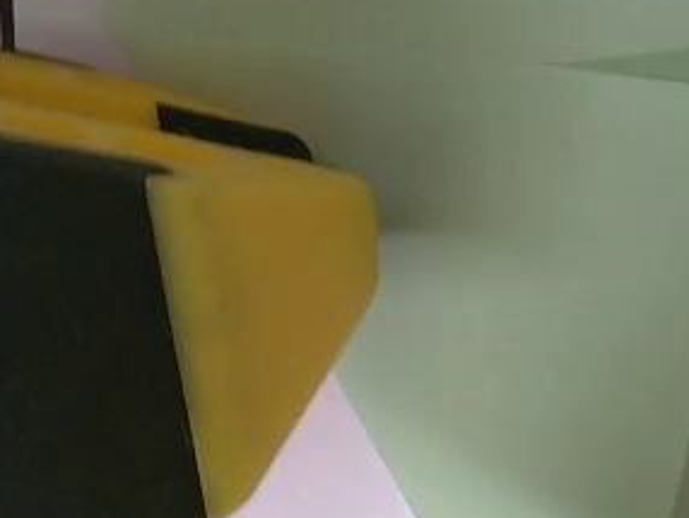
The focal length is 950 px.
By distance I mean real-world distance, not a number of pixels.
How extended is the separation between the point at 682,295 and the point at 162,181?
0.06 metres

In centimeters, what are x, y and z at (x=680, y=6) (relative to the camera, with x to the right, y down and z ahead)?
(3.5, -2.6, 10.6)

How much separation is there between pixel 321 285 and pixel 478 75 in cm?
3.5

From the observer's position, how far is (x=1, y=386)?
7.8 centimetres

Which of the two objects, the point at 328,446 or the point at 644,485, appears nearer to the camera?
the point at 644,485

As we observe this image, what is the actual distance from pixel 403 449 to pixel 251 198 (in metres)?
0.06

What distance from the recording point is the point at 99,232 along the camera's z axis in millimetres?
79

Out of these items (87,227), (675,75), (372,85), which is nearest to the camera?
(87,227)

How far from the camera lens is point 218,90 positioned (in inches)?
5.67

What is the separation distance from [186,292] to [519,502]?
2.38 inches

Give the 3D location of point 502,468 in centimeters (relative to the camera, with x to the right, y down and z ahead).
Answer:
(2.1, 2.8, 12.4)

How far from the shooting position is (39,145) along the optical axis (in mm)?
76

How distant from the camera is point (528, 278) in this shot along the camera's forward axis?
0.12 metres

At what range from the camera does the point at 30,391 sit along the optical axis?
7.9cm

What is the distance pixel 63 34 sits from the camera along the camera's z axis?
0.529ft

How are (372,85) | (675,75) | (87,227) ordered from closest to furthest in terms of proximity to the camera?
(87,227) → (675,75) → (372,85)

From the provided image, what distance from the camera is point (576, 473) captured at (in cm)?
11.8

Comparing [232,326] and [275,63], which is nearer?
[232,326]

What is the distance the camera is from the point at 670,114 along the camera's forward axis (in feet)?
0.35

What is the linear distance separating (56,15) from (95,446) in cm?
10.1

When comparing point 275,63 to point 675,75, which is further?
point 275,63

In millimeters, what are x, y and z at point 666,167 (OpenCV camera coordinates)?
(35, -10, 109)

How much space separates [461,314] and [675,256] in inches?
1.10
